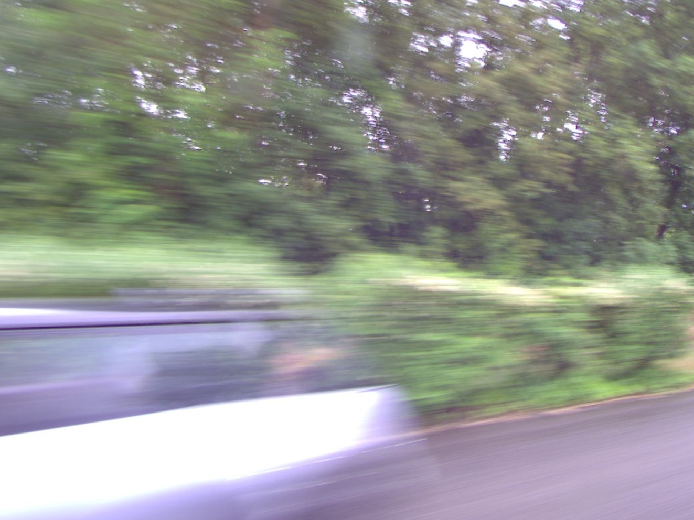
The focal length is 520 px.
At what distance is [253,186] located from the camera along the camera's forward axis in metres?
10.8

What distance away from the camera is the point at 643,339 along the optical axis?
7.11m

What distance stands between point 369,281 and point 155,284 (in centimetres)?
195

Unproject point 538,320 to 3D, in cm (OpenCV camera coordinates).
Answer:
(234, 71, 609)

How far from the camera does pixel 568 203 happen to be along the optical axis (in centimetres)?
1800

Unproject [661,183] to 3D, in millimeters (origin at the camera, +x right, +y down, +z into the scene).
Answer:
(15417, -3610, 24049)

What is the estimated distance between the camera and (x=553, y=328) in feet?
20.1

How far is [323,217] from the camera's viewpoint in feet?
38.6

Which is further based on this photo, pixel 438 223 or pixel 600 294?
pixel 438 223

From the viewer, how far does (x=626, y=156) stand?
14.6 m

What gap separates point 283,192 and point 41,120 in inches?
183

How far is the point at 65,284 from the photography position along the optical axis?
4.05 metres

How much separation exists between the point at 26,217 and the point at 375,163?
293 inches

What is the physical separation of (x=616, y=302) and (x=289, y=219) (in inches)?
291

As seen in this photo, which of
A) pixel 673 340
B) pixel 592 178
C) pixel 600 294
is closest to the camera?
pixel 600 294

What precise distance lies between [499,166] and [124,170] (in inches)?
388

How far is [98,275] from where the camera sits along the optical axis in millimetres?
4136

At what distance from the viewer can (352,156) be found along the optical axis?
12570 mm

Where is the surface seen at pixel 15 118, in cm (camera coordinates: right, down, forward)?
(-593, -245, 1002)

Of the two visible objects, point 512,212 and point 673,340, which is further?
point 512,212

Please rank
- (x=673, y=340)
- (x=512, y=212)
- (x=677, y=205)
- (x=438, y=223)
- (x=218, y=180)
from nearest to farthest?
(x=673, y=340) → (x=218, y=180) → (x=438, y=223) → (x=512, y=212) → (x=677, y=205)

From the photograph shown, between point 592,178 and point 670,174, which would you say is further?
point 670,174

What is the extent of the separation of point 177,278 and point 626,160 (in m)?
14.3
